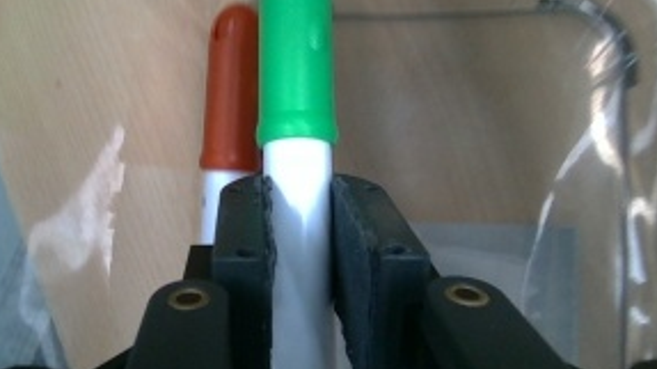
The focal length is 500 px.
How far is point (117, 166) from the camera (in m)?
0.160
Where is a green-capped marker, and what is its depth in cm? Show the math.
Position in the image: (296, 79)
Edges: (259, 42), (330, 42)
Size in the image = 330 − 259 = 71 px
True size ≈ 1.6 cm
Depth = focal length × true size ÷ size in the image = 500 × 1.6 ÷ 71 = 11.3 cm
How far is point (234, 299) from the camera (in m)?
0.075
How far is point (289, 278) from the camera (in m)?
0.095
